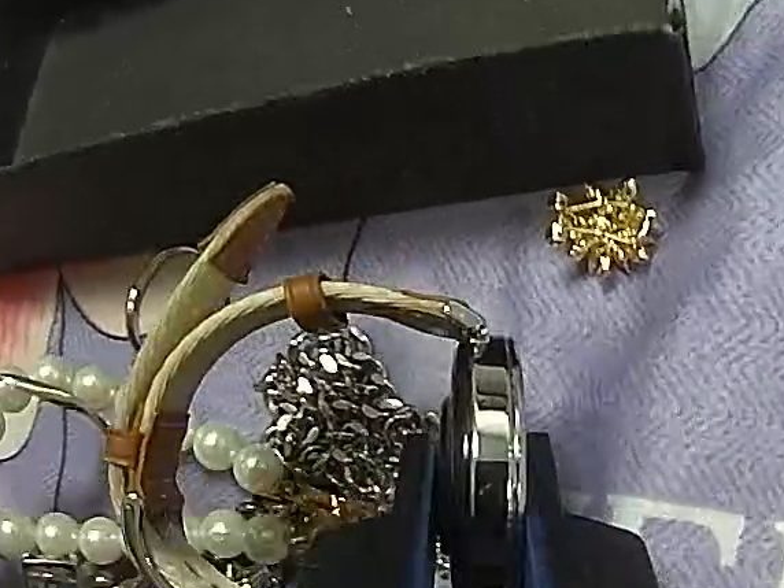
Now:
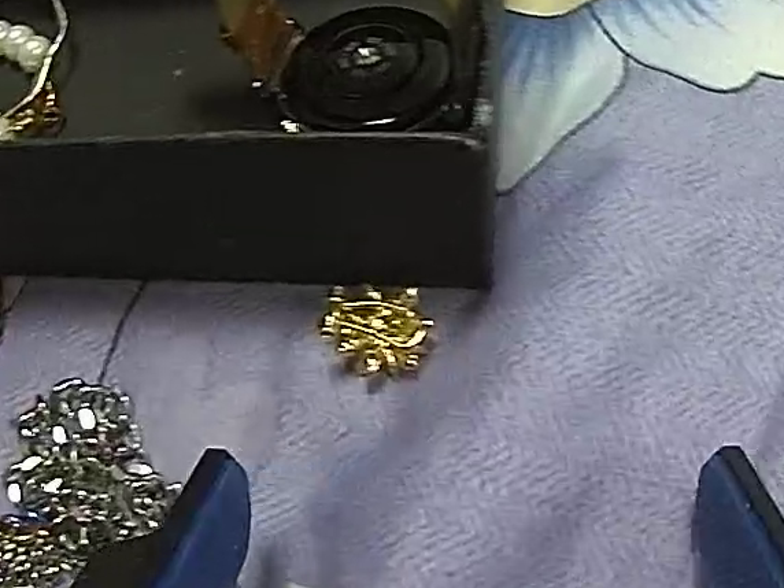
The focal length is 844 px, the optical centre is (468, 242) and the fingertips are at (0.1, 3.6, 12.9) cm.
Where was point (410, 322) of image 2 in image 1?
[634, 215]
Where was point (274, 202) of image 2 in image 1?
[480, 120]
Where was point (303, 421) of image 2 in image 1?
[544, 331]
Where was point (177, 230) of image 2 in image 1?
[391, 164]
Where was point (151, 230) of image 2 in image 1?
[360, 172]
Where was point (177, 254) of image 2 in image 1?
[390, 189]
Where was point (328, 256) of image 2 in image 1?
[536, 166]
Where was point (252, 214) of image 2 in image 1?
[465, 134]
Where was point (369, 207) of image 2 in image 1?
[574, 109]
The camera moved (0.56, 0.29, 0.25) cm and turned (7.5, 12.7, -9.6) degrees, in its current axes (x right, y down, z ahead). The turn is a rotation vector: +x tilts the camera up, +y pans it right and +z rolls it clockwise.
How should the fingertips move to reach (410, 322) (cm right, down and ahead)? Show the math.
Match in image 1: (634, 215)
Lens distortion: too large to triangulate
Estimated depth ~ 15.1 cm
Right of the camera = (x - centre x) * depth / focal length = (410 - 468) * 15.1 / 844 = -1.0 cm
Down from the camera = (y - centre y) * depth / focal length = (322 - 242) * 15.1 / 844 = 1.4 cm
From the fingertips = (right, down, depth) - fingertips = (-1.0, 1.4, 15.1) - (0.1, 3.6, 12.9) = (-1.1, -2.2, 2.2) cm
If I closed now, would that point be between the fingertips? no
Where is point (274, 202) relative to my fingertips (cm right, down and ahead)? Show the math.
Match in image 1: (480, 120)
Lens distortion: too large to triangulate
Estimated depth ~ 14.0 cm
Right of the camera = (x - centre x) * depth / focal length = (274 - 468) * 14.0 / 844 = -3.2 cm
Down from the camera = (y - centre y) * depth / focal length = (202 - 242) * 14.0 / 844 = -0.7 cm
From the fingertips = (right, down, depth) - fingertips = (-3.2, -0.7, 14.0) - (0.1, 3.6, 12.9) = (-3.3, -4.3, 1.1) cm
If I closed now, would that point be between the fingertips? no
